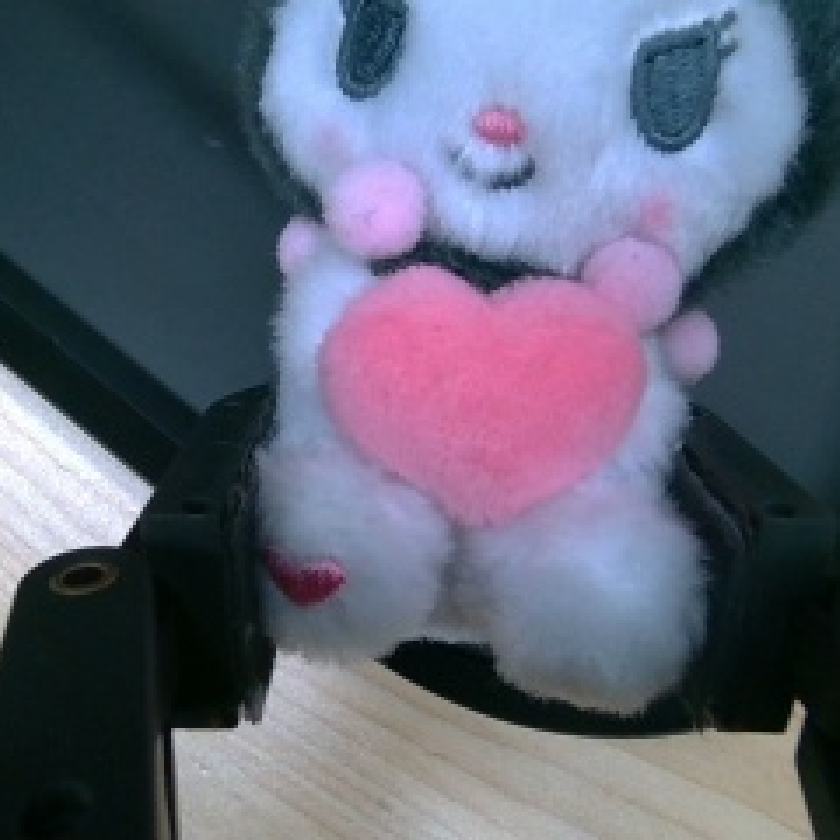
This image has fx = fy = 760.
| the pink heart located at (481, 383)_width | 2.5 cm |
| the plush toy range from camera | 6.3 cm |
